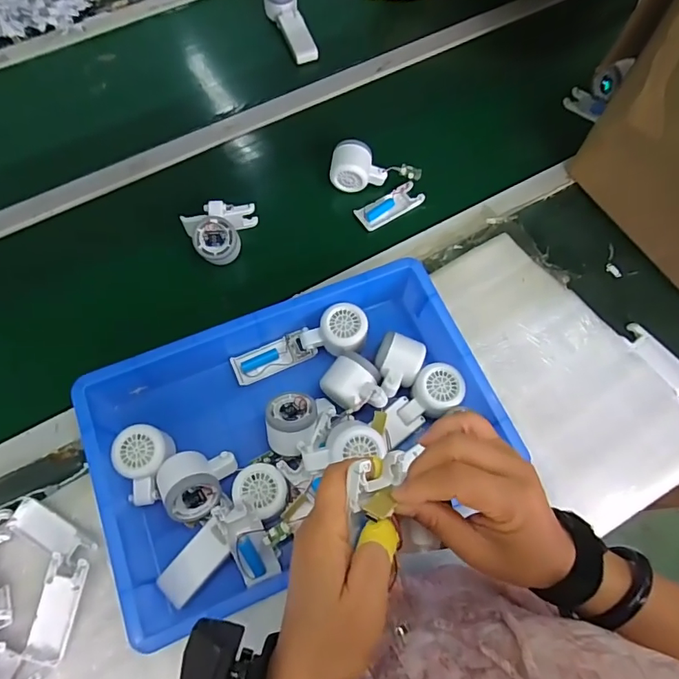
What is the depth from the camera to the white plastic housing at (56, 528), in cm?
53.8
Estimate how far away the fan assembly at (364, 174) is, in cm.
72.4
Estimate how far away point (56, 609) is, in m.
0.504
